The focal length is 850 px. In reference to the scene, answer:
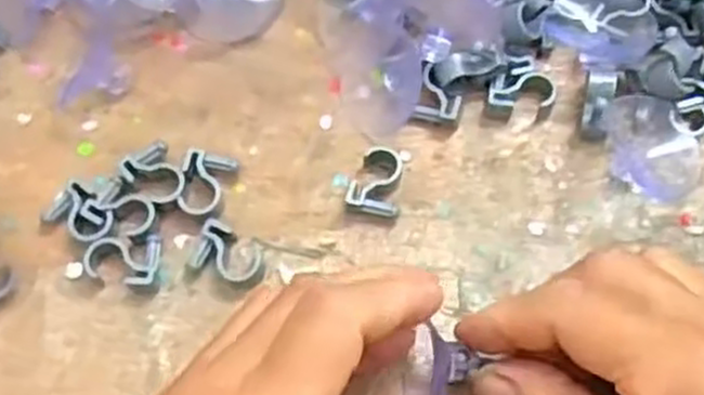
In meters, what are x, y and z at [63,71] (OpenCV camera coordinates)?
(-0.112, -0.049, 0.333)

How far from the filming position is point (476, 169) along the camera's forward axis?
1.023ft

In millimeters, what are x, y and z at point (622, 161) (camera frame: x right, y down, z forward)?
(99, -13, 308)

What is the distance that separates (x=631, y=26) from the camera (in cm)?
32.0

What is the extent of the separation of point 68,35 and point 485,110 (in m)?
0.17

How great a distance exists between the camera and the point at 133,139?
32.3cm

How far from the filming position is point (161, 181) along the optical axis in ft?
1.01

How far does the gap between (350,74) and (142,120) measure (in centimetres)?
8.1

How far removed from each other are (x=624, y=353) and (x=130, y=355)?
0.16m

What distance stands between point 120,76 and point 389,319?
161 millimetres

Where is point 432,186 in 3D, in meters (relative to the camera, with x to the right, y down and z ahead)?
(0.029, -0.004, 0.309)

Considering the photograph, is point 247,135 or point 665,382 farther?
point 247,135

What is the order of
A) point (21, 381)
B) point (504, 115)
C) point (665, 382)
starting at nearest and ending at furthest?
point (665, 382) → point (21, 381) → point (504, 115)

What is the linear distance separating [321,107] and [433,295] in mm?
105

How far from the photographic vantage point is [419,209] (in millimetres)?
306

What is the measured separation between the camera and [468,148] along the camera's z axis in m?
0.32

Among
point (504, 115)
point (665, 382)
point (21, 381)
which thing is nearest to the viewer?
point (665, 382)

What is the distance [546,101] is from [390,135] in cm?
5.9

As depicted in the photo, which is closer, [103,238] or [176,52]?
[103,238]

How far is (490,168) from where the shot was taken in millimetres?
312

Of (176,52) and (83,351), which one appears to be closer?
(83,351)

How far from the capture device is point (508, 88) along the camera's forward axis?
314 millimetres

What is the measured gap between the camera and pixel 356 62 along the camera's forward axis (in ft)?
1.08
